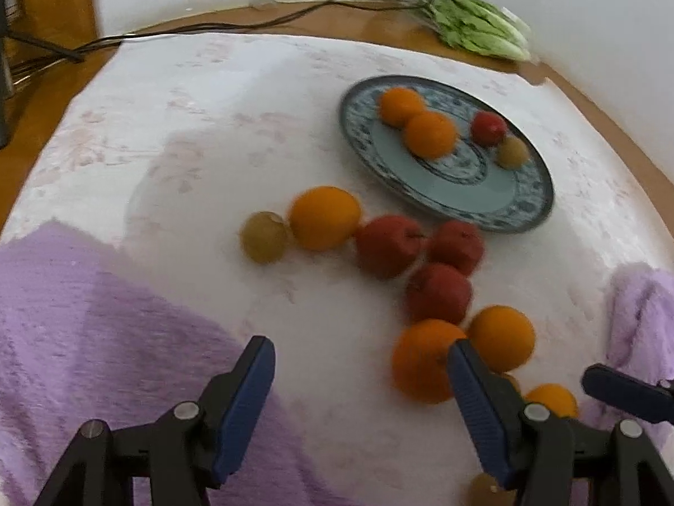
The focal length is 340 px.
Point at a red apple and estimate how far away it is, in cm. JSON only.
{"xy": [390, 242], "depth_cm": 15.7}
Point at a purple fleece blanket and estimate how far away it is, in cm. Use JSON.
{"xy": [76, 343], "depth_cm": 10.0}
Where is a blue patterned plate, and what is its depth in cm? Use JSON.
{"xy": [464, 184], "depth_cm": 23.2}
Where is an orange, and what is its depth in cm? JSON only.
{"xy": [421, 348], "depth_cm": 13.0}
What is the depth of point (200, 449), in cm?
6.3
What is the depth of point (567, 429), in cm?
6.6
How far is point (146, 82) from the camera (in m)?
0.23
